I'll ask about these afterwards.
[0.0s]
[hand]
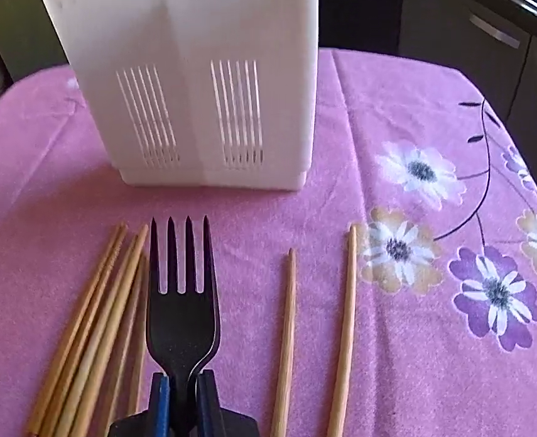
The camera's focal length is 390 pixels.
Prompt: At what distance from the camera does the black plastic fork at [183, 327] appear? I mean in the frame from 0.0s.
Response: 12.6 cm

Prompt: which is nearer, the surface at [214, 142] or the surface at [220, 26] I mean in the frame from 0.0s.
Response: the surface at [220, 26]

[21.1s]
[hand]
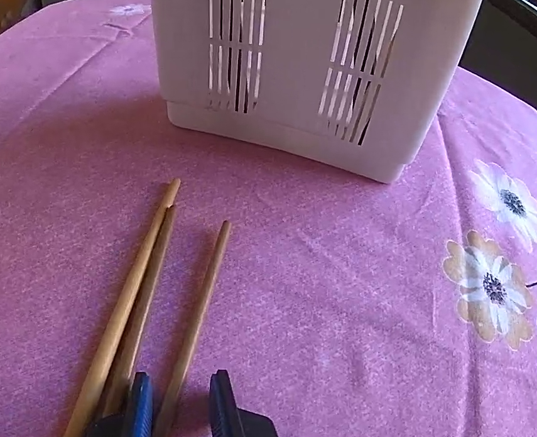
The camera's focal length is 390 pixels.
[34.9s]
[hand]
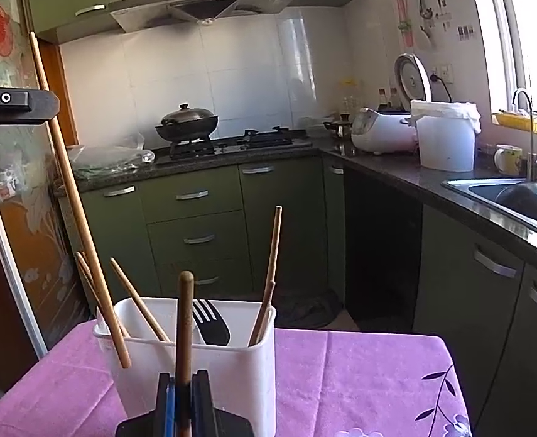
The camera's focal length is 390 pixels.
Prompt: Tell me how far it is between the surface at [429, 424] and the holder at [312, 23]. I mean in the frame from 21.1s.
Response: 16.0 cm

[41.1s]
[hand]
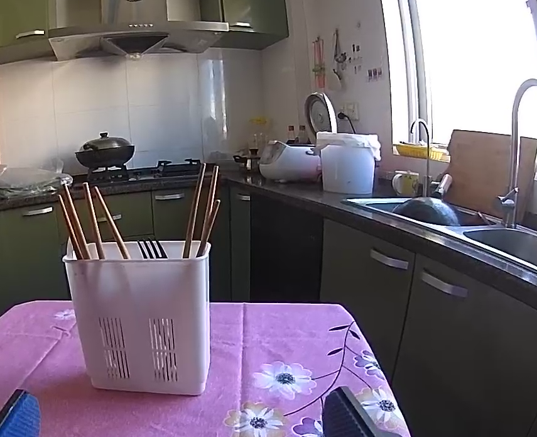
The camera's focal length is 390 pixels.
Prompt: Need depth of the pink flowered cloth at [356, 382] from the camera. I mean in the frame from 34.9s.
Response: 42.3 cm

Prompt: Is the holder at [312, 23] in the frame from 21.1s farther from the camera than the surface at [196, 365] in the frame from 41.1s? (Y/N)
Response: N

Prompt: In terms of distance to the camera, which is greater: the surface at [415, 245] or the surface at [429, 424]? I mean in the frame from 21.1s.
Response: the surface at [415, 245]

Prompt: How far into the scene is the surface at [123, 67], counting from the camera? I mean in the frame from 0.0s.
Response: 19.2 cm

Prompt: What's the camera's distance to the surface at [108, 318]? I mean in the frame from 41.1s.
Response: 34.9 cm

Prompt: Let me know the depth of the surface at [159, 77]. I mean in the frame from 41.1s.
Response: 226.0 cm

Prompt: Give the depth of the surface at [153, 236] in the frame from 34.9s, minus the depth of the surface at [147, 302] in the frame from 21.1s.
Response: 165.8 cm

